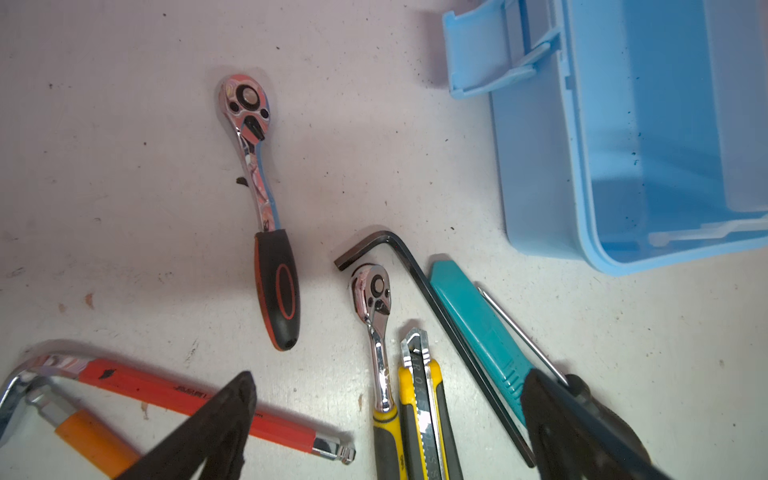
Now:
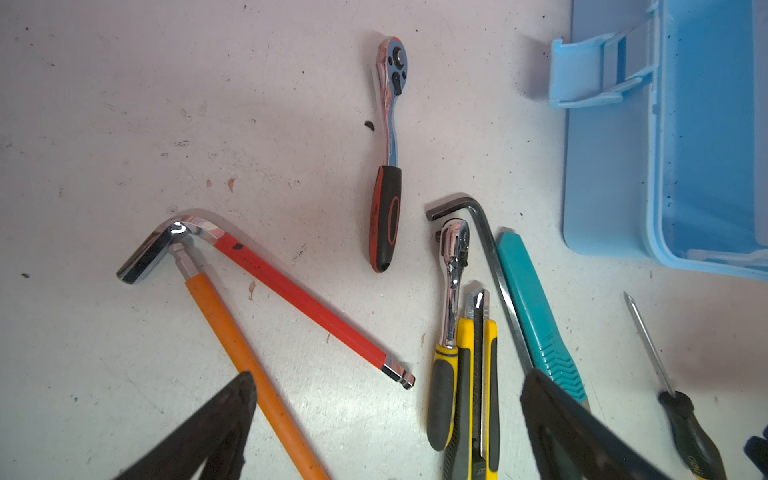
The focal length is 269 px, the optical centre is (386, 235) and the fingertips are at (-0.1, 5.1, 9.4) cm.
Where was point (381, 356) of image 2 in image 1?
[307, 440]
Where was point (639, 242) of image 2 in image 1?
[577, 250]
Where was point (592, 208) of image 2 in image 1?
[528, 207]
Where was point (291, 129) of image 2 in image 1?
[146, 216]
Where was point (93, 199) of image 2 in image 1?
out of view
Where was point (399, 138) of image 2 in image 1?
[284, 185]
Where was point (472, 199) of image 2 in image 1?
[387, 230]
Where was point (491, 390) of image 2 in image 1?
[445, 442]
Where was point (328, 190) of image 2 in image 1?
[209, 272]
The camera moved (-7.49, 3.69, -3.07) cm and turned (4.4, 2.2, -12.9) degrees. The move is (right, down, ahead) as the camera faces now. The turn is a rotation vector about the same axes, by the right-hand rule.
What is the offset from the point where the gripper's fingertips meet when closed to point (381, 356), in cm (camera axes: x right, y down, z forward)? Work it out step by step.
Match in image 1: (307, 440)
Lens distortion: small
With the camera's turn undone = (307, 440) rotated by (-4.4, -2.2, 12.9) degrees = (240, 452)
Disparity in x = 240 - 381 = -141 px
Pixels from centre = 240 - 386 = -146 px
Depth = (focal length * move right - pixels from centre * move ahead) / disparity = (269 * (-7.49) - (-146) * (-3.07)) / (-141) = (-2014.81 - 448.22) / (-141) = -2463.03 / (-141) = 17.5 cm
Right of the camera: about -0.4 cm
Down from the camera: about 7.3 cm
Offset = (right, down, depth) - fingertips = (-0.4, 7.3, 17.5) - (-0.1, 5.1, 9.4) = (-0.3, 2.2, 8.1) cm
Between the fingers? no
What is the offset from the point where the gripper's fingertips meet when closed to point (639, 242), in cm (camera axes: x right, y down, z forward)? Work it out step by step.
Match in image 1: (577, 250)
Lens distortion: small
With the camera's turn undone = (577, 250) rotated by (-4.4, -2.2, 12.9) degrees = (554, 311)
Disparity in x = 554 - 639 = -85 px
Pixels from centre = 554 - 386 = 168 px
Depth = (focal length * move right - pixels from centre * move ahead) / disparity = (269 * (-7.49) - 168 * (-3.07)) / (-85) = (-2014.81 - (-515.76)) / (-85) = -1499.05 / (-85) = 17.6 cm
Right of the camera = (x - centre x) * depth / focal length = (639 - 386) * 17.6 / 269 = 16.6 cm
Down from the camera = (y - centre y) * depth / focal length = (242 - 235) * 17.6 / 269 = 0.5 cm
Offset = (right, down, depth) - fingertips = (16.6, 0.5, 17.6) - (-0.1, 5.1, 9.4) = (16.7, -4.6, 8.2) cm
Between the fingers? no
